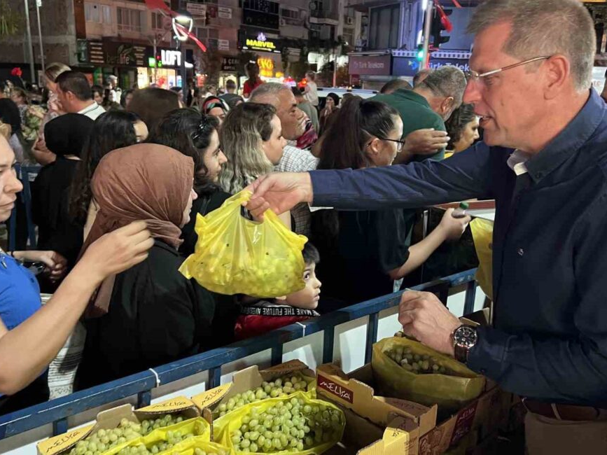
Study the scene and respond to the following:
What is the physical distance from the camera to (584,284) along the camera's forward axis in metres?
1.34

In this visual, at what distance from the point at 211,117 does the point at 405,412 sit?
240cm

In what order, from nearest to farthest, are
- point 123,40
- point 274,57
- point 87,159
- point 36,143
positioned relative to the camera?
1. point 87,159
2. point 36,143
3. point 123,40
4. point 274,57

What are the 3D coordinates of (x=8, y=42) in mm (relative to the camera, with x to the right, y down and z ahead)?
(-17334, -10869, 31449)

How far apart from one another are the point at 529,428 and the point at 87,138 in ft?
9.60

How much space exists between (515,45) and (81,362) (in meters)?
1.98

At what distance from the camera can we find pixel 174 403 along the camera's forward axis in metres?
1.66

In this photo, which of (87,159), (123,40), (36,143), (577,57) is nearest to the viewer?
(577,57)

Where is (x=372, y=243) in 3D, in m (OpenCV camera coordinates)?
(0.37, 0.09, 2.86)

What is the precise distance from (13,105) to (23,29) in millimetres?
28576

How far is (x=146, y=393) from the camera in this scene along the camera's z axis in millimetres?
1682

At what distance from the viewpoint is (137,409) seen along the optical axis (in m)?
1.66

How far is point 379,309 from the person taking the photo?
89.3 inches

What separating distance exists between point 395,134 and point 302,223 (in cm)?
81

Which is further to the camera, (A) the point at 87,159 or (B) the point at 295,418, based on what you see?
(A) the point at 87,159

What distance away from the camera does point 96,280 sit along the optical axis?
1.52m

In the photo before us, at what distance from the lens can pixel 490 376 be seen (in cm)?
150

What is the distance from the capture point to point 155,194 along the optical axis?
2.06 m

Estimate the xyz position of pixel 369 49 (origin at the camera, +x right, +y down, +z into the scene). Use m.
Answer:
(4.08, -11.03, 32.97)

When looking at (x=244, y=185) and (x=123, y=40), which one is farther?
(x=123, y=40)

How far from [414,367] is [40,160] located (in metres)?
4.52

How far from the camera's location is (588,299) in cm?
131
